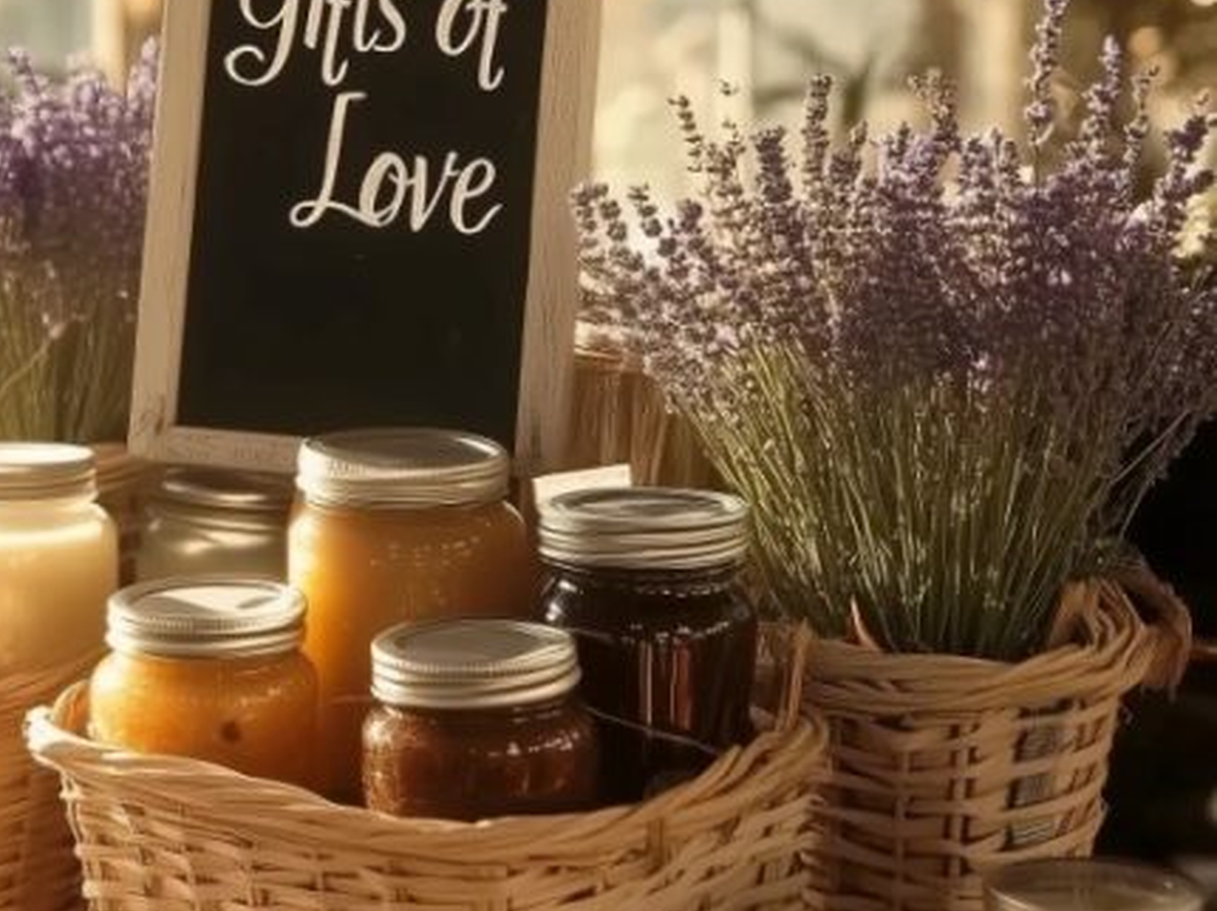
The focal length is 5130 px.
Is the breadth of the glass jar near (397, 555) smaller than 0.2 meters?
Yes.
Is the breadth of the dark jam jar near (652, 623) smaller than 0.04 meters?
No.
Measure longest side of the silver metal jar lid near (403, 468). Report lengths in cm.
Probably 7.0 centimeters.
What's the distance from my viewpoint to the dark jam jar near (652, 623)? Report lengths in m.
1.622 meters.
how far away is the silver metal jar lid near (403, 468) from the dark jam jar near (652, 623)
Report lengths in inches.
About 4.6 inches.
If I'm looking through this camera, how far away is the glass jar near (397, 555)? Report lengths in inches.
It's roughly 66.6 inches from the lens.
